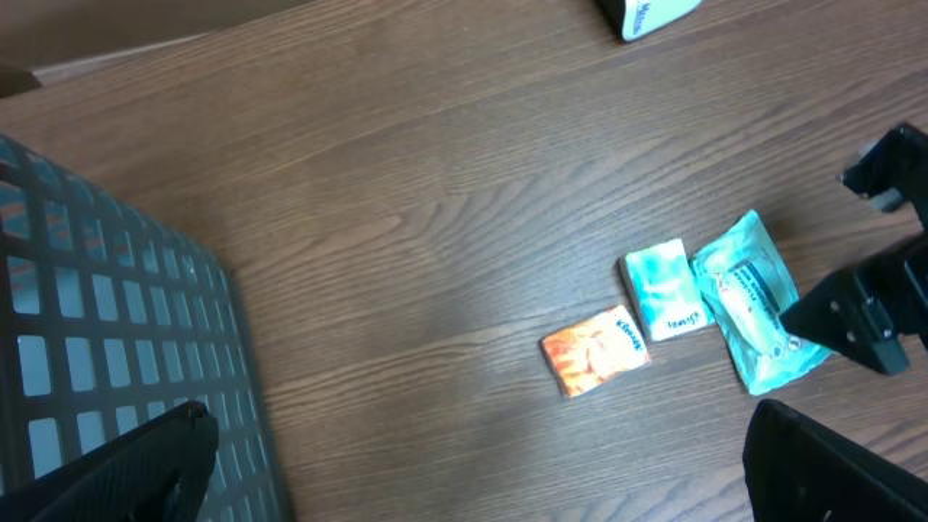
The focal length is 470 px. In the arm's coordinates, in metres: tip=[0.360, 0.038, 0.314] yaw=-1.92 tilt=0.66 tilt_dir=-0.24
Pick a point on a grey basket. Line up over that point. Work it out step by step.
Grey basket: at (126, 342)
Where the gripper would land: (495, 373)
Error right in the image: about -0.197 m
Error up in the image: about 0.020 m
Image right, in the arm's axes = (cos(yaw), sin(yaw)) = (cos(-1.92), sin(-1.92)) = (-0.342, -0.940)
Image up, in the arm's axes = (-sin(yaw), cos(yaw)) = (0.940, -0.342)
Move = error right * image right + error up * image up = -0.197 * (-0.342, -0.940) + 0.020 * (0.940, -0.342) = (0.086, 0.178) m
New position = tip + move = (0.360, 0.038) + (0.086, 0.178) = (0.446, 0.216) m
Distance to move = sqrt(0.086^2 + 0.178^2) = 0.198 m
Lined up to begin with (within 0.02 m)? 0.198 >= 0.02, so no
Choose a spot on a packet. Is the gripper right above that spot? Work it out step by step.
Packet: at (746, 283)
Where the gripper would land: (495, 373)
Error right in the image: about 0.202 m
Error up in the image: about 0.073 m
Image right, in the arm's axes = (cos(yaw), sin(yaw)) = (cos(-1.92), sin(-1.92)) = (-0.342, -0.940)
Image up, in the arm's axes = (-sin(yaw), cos(yaw)) = (0.940, -0.342)
Move = error right * image right + error up * image up = 0.202 * (-0.342, -0.940) + 0.073 * (0.940, -0.342) = (0.000, -0.215) m
New position = tip + move = (0.360, 0.038) + (0.000, -0.215) = (0.360, -0.177) m
Distance to move = sqrt(0.000^2 + (-0.215)^2) = 0.215 m
Lined up (within 0.02 m)? 0.215 >= 0.02, so no
